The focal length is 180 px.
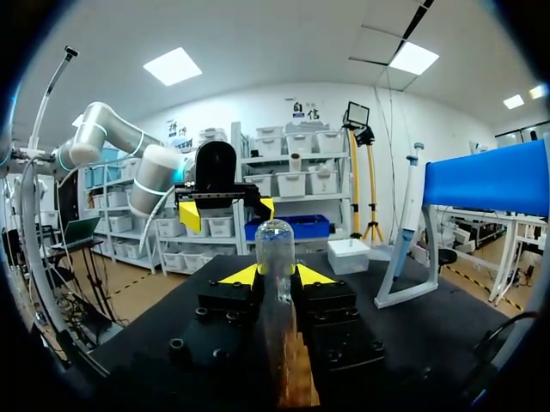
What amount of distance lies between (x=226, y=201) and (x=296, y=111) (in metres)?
2.356

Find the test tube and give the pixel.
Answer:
[276, 245]

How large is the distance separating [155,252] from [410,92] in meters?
4.851

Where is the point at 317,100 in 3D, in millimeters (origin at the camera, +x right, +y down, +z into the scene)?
(546, -1416, 2240)

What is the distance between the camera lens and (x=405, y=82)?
184.9 cm

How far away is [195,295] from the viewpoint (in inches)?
14.34

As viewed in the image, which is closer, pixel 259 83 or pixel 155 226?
pixel 155 226

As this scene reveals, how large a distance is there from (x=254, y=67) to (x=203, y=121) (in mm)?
1113

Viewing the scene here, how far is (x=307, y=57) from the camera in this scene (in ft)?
5.498

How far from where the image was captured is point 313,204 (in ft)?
7.596

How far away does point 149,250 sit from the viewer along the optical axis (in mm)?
1950

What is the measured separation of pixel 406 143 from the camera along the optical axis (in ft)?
7.095

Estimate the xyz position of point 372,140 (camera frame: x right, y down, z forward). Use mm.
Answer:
(1012, -658, 1694)

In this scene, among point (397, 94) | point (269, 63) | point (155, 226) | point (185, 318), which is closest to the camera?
point (185, 318)

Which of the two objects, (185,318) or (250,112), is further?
(250,112)

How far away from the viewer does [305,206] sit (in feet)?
7.635

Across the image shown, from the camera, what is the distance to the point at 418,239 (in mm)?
2039

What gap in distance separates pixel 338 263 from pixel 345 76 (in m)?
2.635
